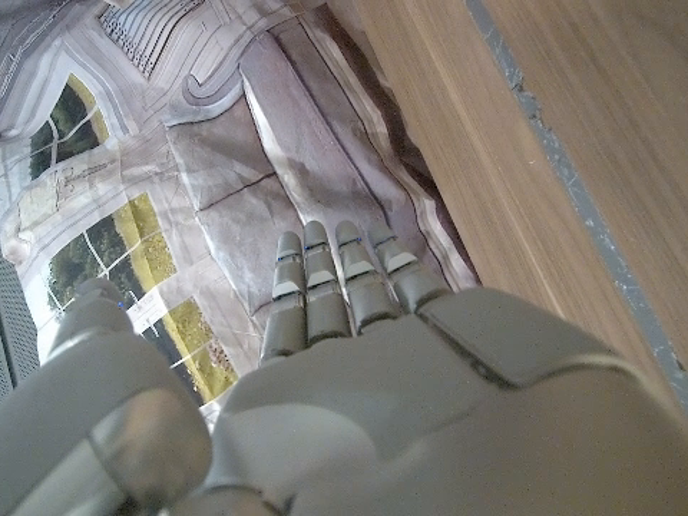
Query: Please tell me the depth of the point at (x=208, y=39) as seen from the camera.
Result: It's 0.525 metres away.
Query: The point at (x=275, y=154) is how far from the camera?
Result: 0.545 metres from the camera.
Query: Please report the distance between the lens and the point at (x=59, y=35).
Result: That's 0.560 metres.
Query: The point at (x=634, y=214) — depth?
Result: About 0.215 metres from the camera.
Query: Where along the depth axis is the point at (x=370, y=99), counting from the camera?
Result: That's 0.530 metres.
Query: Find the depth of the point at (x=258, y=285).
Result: About 0.511 metres.
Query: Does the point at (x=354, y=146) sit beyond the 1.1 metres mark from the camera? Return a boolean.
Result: false
